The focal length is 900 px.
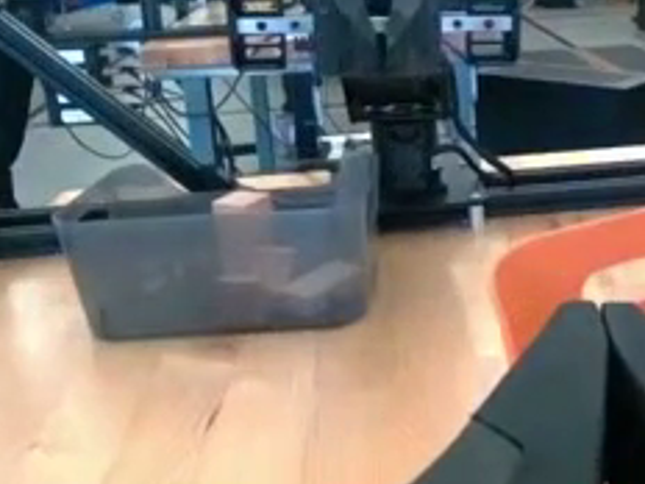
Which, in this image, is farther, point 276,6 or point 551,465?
point 276,6

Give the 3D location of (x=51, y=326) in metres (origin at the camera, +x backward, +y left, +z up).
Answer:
(-0.639, 0.170, -0.054)

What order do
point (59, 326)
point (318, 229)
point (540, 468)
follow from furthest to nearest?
point (59, 326) → point (318, 229) → point (540, 468)

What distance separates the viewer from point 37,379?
572 millimetres

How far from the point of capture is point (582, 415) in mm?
75

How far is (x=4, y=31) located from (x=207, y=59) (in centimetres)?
124.2

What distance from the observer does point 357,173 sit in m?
0.68

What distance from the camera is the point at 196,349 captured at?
0.58 m

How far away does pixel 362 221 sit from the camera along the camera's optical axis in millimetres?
562

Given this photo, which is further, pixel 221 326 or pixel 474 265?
pixel 474 265

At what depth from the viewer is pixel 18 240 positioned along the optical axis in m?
0.78

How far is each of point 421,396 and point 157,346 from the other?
18.3 centimetres

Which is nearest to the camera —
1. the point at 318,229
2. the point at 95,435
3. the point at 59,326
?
the point at 95,435

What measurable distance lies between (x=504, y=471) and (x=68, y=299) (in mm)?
645

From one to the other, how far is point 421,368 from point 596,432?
0.45 metres

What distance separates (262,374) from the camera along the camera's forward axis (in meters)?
0.54

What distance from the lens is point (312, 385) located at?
517 mm

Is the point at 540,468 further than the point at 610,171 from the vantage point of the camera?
No

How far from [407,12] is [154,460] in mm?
302

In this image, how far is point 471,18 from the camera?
601mm

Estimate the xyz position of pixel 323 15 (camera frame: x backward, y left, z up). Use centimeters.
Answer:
(-58.5, -0.3, 14.6)

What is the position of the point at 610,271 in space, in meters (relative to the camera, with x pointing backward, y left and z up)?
(-0.385, -0.128, -0.013)

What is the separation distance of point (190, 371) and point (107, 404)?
0.162 ft
